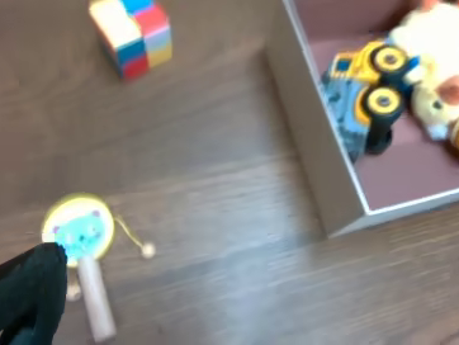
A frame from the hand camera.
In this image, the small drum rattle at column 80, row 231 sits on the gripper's left.
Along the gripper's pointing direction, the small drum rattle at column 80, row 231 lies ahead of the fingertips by 16.2 cm.
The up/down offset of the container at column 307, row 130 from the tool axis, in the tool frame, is 8.0 cm down.
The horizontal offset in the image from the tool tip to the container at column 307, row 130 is 3.1 cm right.
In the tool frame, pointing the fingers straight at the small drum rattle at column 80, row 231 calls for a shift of 13.7 cm left and 13.4 cm down.
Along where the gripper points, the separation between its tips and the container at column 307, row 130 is 21.9 cm.
